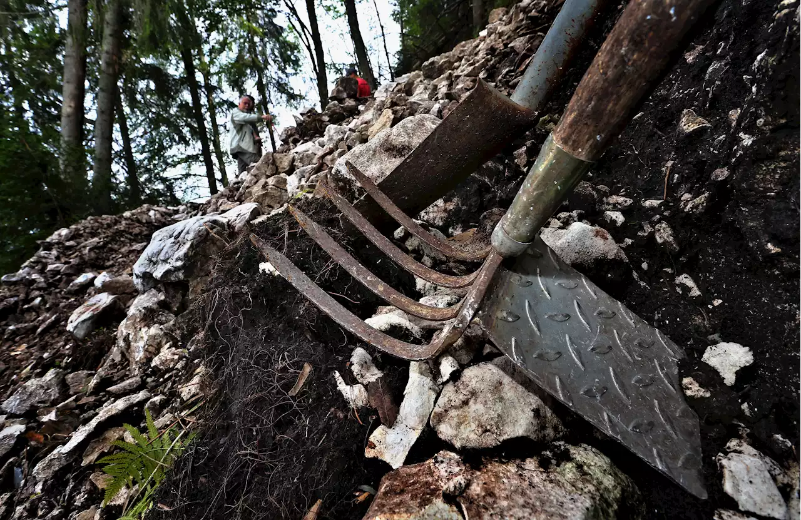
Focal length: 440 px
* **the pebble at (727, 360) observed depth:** 0.40 m
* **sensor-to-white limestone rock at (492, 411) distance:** 0.39 m
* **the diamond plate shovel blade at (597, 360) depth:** 0.39 m
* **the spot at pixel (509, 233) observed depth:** 0.41 m
